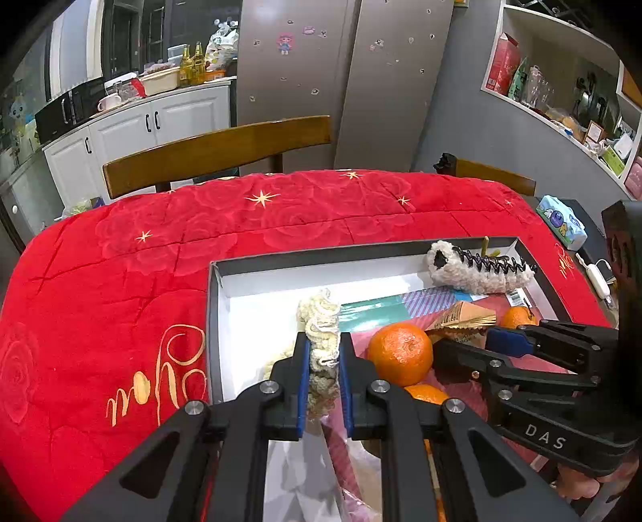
Of the point at (459,187) and the point at (402,261), the one in front from the camera's view is the point at (402,261).
Of the point at (196,236) and the point at (187,377), the one in front from the camera's view is the point at (187,377).
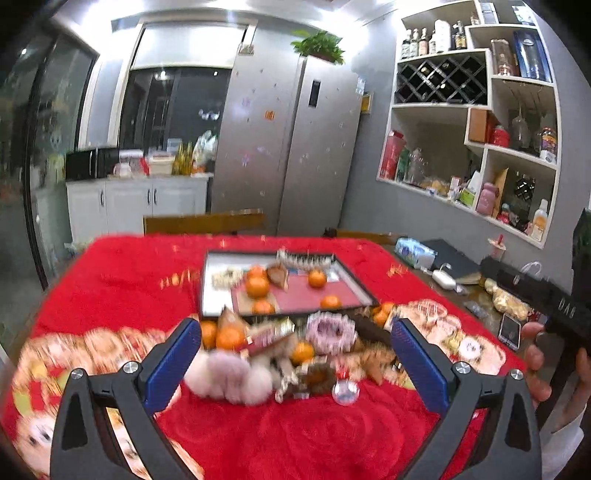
Of the point at (200,103) and the point at (338,334), the one in front from the camera's view is the point at (338,334).
Of the point at (161,418) and the point at (231,99), the one in front from the camera's view is the point at (161,418).
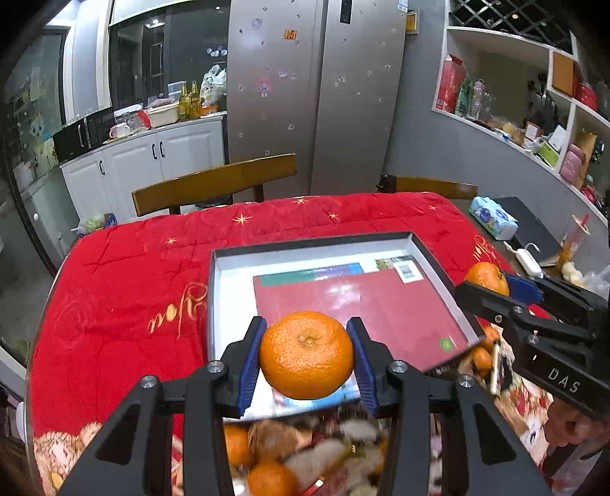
Of the point at (344,256) and the point at (264,148), the one in front from the camera's view is the point at (344,256).
Of the point at (351,175) and the point at (437,283), the one in front from the camera's view is the point at (437,283).
